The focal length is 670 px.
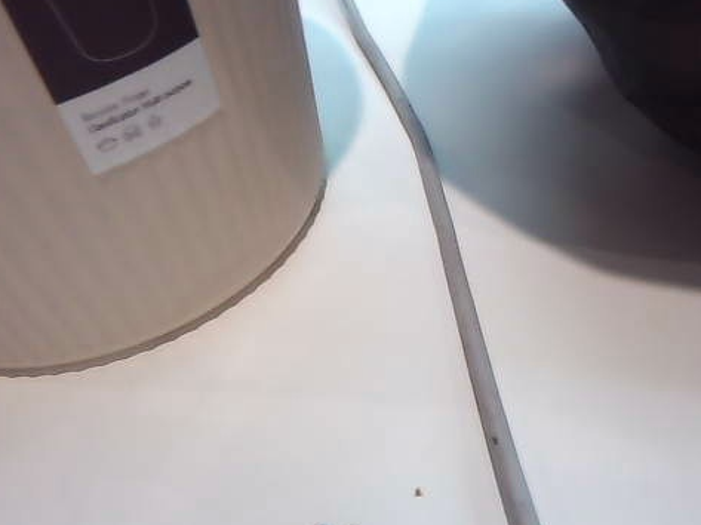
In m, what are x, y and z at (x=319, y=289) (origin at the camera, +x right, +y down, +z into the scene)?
(-0.012, 0.010, 0.253)

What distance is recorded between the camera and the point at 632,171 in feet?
0.892

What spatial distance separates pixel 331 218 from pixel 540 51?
0.525 ft

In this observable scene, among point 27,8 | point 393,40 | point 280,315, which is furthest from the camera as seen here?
point 393,40

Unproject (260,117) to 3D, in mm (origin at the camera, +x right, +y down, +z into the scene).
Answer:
(-30, -48, 229)

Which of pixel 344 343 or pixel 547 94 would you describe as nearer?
pixel 344 343

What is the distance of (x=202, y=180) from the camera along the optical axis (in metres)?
0.218

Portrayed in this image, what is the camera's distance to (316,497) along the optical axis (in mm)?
192

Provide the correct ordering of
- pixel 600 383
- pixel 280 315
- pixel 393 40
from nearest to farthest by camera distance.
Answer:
pixel 600 383 < pixel 280 315 < pixel 393 40

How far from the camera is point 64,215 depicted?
198 mm

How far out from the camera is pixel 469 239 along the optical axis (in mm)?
259

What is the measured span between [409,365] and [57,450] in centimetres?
11.6

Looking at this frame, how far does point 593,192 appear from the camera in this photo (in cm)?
26.7

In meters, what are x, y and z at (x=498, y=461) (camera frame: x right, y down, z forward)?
(0.042, 0.057, 0.189)

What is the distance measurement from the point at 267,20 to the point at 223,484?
0.473 feet

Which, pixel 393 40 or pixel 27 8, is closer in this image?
pixel 27 8

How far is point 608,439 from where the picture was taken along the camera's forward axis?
0.188m

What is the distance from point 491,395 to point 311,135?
0.129m

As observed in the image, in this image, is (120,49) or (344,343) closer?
(120,49)

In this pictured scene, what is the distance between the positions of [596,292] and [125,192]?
0.511 ft

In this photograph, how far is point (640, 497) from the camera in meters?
0.174

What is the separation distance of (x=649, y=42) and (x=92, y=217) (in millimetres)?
169

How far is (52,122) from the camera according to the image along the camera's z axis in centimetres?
18.0
